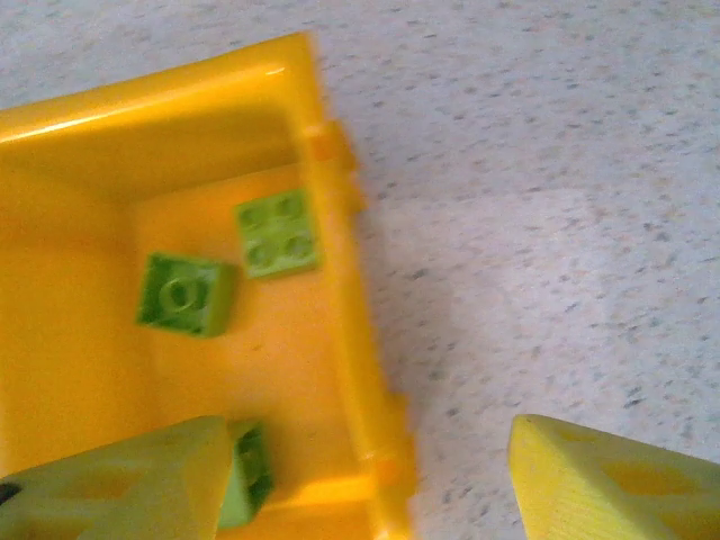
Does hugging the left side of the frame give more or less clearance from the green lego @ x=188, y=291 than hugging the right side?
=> Less.
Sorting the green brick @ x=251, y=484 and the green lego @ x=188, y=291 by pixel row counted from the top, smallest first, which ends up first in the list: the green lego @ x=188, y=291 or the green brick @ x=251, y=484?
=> The green lego.
